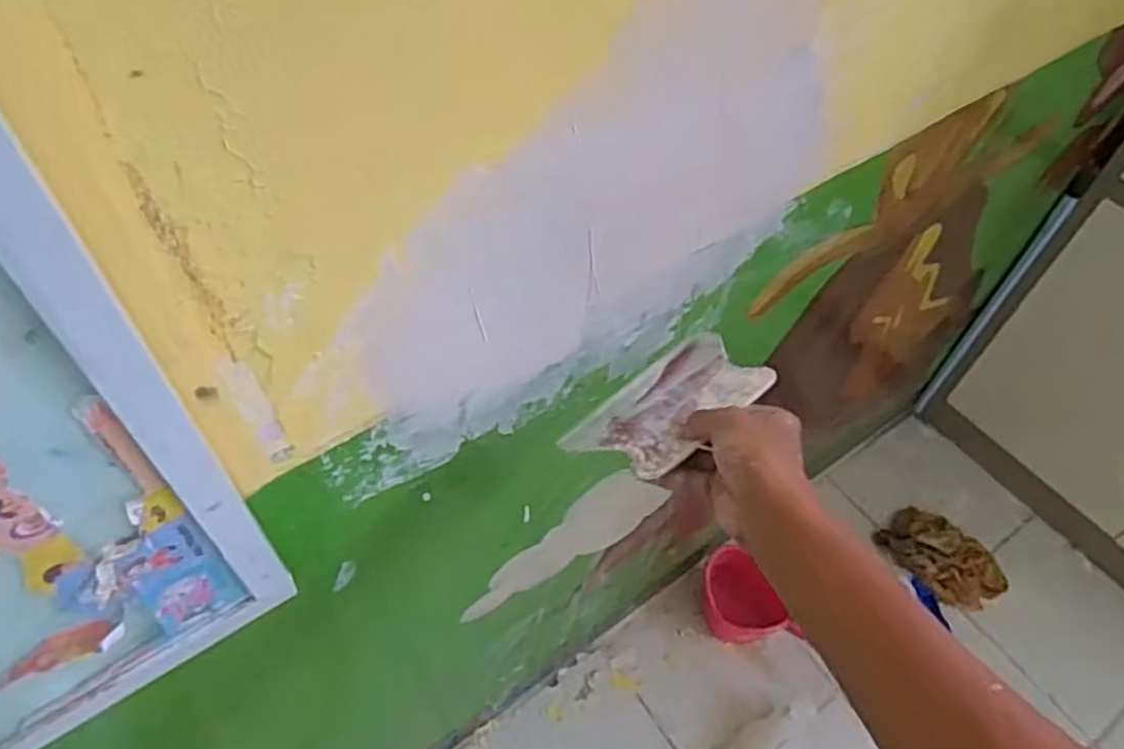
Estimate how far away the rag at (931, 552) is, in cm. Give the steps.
Endpoints: (896, 510), (988, 602)
Real size ≈ 25.1 cm
Size in the image = √((988 − 896)² + (602 − 510)²) = 130 px
Focal length ≈ 760 px
Distance from the camera = focal length × real size / size in the image = 760 × 25.1 / 130 = 146.7 cm
